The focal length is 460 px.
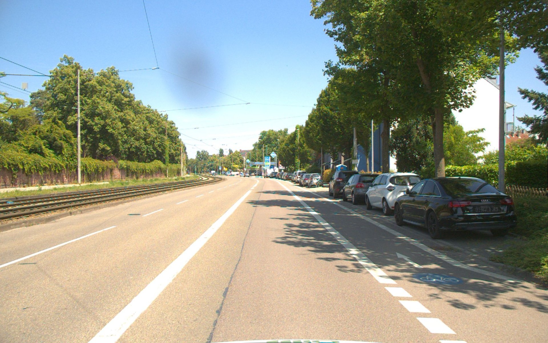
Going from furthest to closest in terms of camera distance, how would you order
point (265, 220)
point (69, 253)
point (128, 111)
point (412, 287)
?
1. point (128, 111)
2. point (265, 220)
3. point (69, 253)
4. point (412, 287)

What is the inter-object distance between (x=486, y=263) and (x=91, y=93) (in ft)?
215

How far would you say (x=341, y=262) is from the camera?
815 centimetres

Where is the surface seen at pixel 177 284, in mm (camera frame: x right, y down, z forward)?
(-1393, 1516, 6357)

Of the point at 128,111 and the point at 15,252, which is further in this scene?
the point at 128,111

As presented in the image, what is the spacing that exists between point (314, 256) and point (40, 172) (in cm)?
3826

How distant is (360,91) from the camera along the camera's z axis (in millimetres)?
30333

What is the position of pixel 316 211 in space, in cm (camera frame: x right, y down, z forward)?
(159, 168, 1901)

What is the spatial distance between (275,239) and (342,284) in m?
4.19

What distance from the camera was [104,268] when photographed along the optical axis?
297 inches

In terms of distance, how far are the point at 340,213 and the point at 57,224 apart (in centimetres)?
1026

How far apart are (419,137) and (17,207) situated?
2607 cm

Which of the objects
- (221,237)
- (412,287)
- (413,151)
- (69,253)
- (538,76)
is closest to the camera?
(412,287)

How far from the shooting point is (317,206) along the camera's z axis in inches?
850

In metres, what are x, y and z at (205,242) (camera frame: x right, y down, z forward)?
(-1.58, 1.53, 10.02)

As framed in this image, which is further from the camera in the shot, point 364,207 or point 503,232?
point 364,207

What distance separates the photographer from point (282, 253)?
8772mm

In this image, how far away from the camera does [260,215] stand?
16.5 meters

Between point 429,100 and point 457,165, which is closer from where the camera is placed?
point 429,100

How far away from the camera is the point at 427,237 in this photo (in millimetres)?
12091

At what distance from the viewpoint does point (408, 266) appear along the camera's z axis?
8.14 metres

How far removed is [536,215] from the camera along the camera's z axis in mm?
11635

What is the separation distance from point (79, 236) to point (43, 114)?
69.5m
